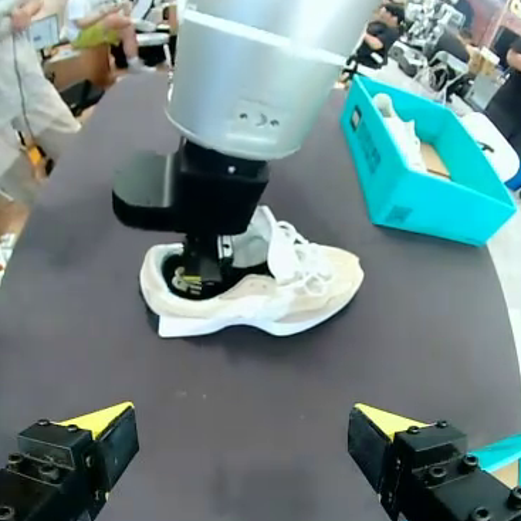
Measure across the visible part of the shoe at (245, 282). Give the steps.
Actual size: about 24.5 cm
Edge pixels: (156, 316), (336, 248)
Apparent size = sqrt((336 - 156)^2 + (316 - 248)^2) = 192 px
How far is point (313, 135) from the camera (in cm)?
59.3
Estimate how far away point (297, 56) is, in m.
0.107
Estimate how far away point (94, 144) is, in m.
0.538
